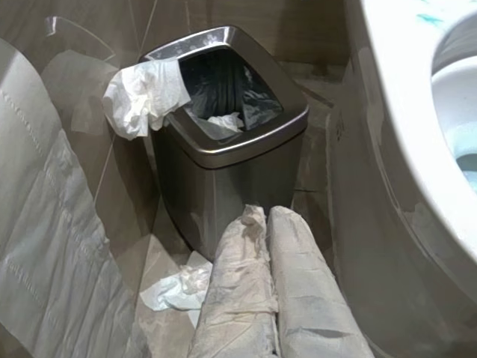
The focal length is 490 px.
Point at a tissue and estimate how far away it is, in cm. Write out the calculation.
Pixel: (146, 92)
Endpoints: (105, 111), (184, 86)
Size in the image = sqrt((184 - 105)^2 + (111 - 86)^2) = 83 px
Real size: about 10.6 cm
Distance from the camera = focal length * real size / size in the image = 490 * 10.6 / 83 = 62.6 cm
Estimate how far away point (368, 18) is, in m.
0.534
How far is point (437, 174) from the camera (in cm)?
42.4
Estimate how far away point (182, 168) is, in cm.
68.0
